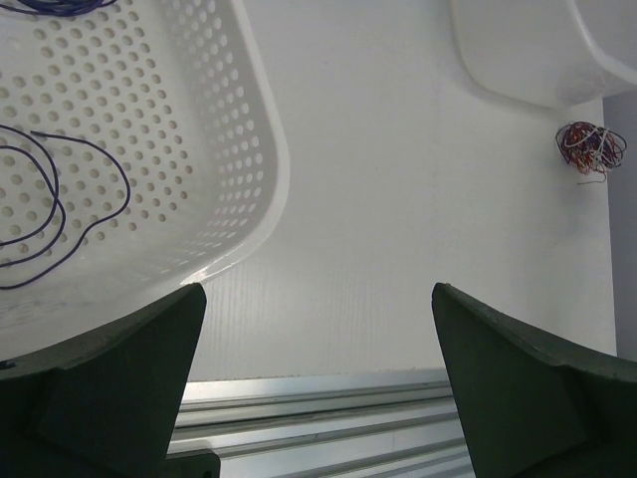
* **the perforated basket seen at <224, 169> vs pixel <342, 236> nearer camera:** the perforated basket seen at <224, 169>
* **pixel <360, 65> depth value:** 41.6 centimeters
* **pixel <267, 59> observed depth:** 35.3 centimeters
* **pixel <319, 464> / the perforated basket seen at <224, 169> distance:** 27.0 centimeters
